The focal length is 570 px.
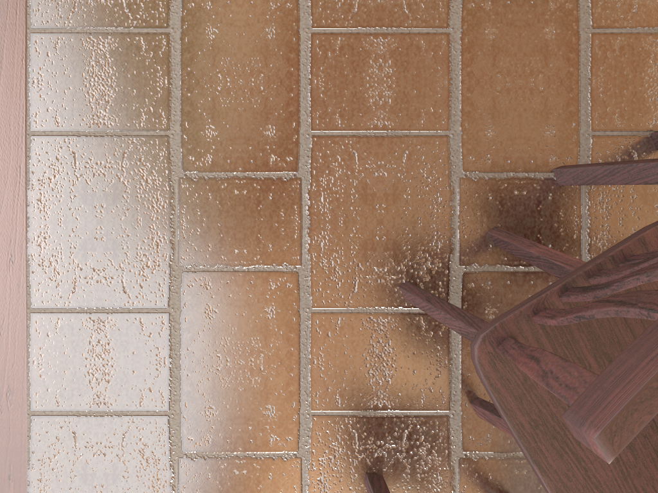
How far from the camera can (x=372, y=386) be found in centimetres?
167

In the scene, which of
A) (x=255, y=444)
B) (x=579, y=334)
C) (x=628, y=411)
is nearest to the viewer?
(x=628, y=411)

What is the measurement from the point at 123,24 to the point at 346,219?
0.87 m

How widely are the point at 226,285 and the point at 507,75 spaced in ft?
3.37

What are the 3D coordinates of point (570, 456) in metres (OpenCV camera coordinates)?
(0.34, 0.30, 0.81)

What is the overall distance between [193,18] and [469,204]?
973 mm

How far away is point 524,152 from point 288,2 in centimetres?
81

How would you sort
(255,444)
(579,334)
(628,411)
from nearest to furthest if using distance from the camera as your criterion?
(628,411) < (579,334) < (255,444)

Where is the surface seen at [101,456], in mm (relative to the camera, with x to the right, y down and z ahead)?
(-666, 613, 1666)

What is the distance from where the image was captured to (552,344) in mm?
811

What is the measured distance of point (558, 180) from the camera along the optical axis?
5.42 ft

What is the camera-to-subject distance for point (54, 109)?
1666mm

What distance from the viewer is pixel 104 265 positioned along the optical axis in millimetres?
1665

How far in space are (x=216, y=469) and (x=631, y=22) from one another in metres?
1.78

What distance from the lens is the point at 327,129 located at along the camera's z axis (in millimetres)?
1665

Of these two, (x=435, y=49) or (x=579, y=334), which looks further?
(x=435, y=49)

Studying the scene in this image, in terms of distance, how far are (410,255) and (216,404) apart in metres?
0.72

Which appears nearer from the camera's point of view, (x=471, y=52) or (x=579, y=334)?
(x=579, y=334)

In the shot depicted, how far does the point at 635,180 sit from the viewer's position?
1313 millimetres

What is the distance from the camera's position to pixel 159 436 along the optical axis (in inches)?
65.6

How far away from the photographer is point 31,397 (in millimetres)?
1666

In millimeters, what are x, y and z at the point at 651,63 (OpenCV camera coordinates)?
(942, -534, 1665)

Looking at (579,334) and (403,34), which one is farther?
(403,34)
